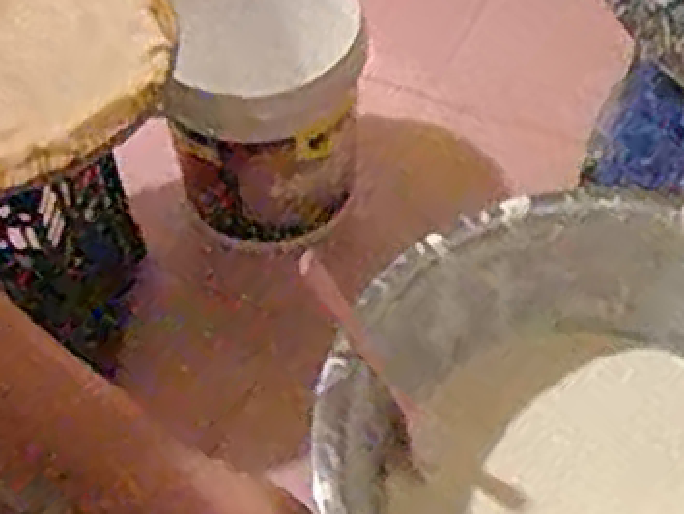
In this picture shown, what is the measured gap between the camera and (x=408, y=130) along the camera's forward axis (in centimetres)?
191.0

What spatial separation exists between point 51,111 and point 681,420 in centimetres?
76.2

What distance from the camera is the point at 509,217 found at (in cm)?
85.9

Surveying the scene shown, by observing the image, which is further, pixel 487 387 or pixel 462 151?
pixel 462 151

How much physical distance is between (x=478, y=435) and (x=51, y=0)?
0.807 m

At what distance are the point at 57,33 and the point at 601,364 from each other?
2.563ft

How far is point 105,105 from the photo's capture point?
1.273 metres

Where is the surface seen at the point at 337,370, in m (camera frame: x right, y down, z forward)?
(-0.003, 0.078, 0.781)

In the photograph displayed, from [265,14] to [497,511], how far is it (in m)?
1.097

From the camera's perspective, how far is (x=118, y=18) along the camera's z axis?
1.343 meters

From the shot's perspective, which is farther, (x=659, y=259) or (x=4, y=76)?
(x=4, y=76)

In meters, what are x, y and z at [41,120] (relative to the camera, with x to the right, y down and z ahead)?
(-0.338, -0.153, 1.264)

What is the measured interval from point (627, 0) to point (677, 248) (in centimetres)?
20.6

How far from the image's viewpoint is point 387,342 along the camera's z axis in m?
0.835

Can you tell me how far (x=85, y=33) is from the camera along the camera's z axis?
4.421ft

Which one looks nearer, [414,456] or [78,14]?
[414,456]

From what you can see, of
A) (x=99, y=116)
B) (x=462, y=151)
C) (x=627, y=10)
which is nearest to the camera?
(x=627, y=10)

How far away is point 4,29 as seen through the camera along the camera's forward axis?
1.349m

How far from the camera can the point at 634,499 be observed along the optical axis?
859 mm

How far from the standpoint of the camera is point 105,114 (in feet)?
4.176

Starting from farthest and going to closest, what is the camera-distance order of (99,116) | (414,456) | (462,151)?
1. (462,151)
2. (99,116)
3. (414,456)

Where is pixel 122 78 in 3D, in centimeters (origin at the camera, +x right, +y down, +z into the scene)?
(-25.0, -20.4, 128.2)

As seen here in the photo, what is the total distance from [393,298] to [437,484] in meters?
0.146
